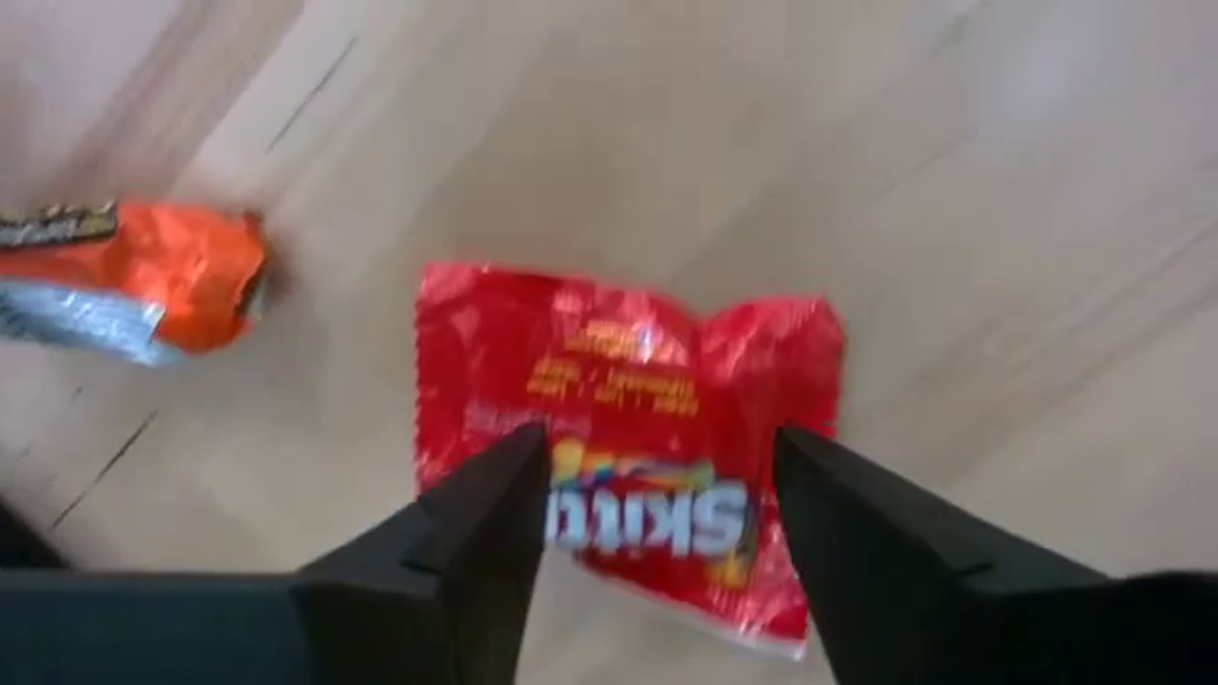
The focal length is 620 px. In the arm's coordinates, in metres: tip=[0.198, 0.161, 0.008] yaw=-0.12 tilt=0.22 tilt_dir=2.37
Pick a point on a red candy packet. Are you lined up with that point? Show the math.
Red candy packet: pixel (628, 371)
Spot straight below the gripper: (672, 444)
Error right in the image ≈ -0.009 m
Error up in the image ≈ 0.013 m
Image right, in the arm's axes = (cos(yaw), sin(yaw)) = (cos(-0.12), sin(-0.12)) = (0.993, -0.120)
Image up, in the arm's axes = (-sin(yaw), cos(yaw)) = (0.120, 0.993)
Move = error right × image right + error up × image up = -0.009 × (0.993, -0.120) + 0.013 × (0.120, 0.993) = (-0.007, 0.014) m
Target = tip + move = (0.198, 0.161) + (-0.007, 0.014) = (0.191, 0.175) m
Distance to move = √((-0.007)² + 0.014²) = 0.016 m
Lined up (within 0.02 m)? 0.016 < 0.02, so yes
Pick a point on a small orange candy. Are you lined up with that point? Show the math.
Small orange candy: pixel (143, 286)
Spot straight below the gripper: (672, 444)
Error right in the image ≈ -0.106 m
Error up in the image ≈ 0.028 m
Image right, in the arm's axes = (cos(yaw), sin(yaw)) = (cos(-0.12), sin(-0.12)) = (0.993, -0.120)
Image up, in the arm's axes = (-sin(yaw), cos(yaw)) = (0.120, 0.993)
Move = error right × image right + error up × image up = -0.106 × (0.993, -0.120) + 0.028 × (0.120, 0.993) = (-0.102, 0.041) m
Target = tip + move = (0.198, 0.161) + (-0.102, 0.041) = (0.096, 0.202) m
Distance to move = √((-0.102)² + 0.041²) = 0.110 m
Lined up (within 0.02 m)? 0.110 ≥ 0.02, so no
